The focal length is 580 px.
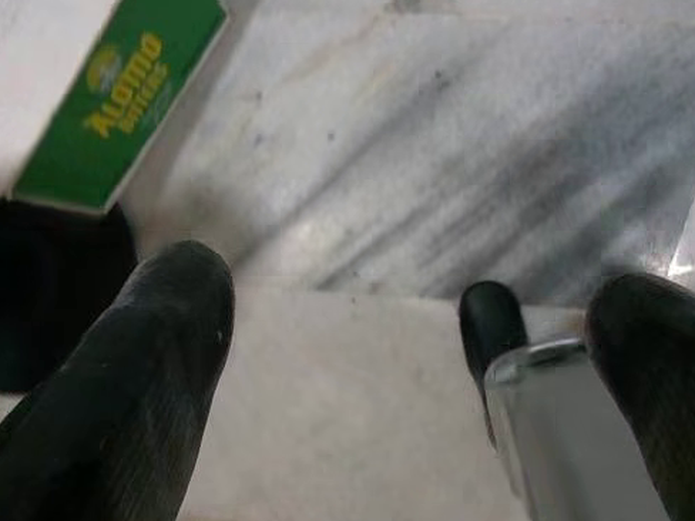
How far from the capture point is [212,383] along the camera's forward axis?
92 mm

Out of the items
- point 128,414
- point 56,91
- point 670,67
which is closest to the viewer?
point 128,414

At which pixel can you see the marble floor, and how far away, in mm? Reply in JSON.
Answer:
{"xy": [486, 125], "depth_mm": 633}

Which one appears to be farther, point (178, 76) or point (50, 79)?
point (178, 76)

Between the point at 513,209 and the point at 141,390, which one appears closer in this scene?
the point at 141,390

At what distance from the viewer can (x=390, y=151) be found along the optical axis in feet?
2.133

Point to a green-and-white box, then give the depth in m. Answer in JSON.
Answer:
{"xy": [53, 46], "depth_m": 0.504}

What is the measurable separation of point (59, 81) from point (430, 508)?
57.8 centimetres

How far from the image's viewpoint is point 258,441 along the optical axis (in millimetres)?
688

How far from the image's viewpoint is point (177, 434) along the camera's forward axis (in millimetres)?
75

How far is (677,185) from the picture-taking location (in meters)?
0.604

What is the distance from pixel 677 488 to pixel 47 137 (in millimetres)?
553

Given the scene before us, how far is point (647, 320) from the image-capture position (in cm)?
8.2

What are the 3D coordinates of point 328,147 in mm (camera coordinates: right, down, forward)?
(-21, -129, 660)

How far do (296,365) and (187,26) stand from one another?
38.6 centimetres

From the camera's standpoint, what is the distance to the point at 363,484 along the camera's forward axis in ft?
2.203

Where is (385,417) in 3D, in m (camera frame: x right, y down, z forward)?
(0.044, 0.181, 0.663)

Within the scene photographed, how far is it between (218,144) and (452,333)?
0.346 metres

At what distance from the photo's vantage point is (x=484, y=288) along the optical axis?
630mm
